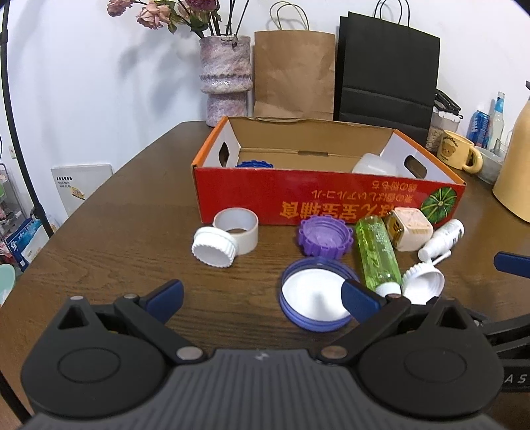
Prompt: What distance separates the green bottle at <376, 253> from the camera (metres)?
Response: Around 0.203m.

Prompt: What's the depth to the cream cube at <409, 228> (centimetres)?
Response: The cream cube at <409, 228> sits about 22.8cm away.

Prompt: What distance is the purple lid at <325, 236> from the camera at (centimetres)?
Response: Close to 24.0cm.

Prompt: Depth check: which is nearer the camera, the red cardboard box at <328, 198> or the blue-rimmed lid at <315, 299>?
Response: The blue-rimmed lid is the nearer one.

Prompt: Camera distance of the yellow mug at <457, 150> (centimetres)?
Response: I'd estimate 46.2cm.

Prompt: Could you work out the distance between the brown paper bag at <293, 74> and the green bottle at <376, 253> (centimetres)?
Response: Roughly 52.4cm in a straight line.

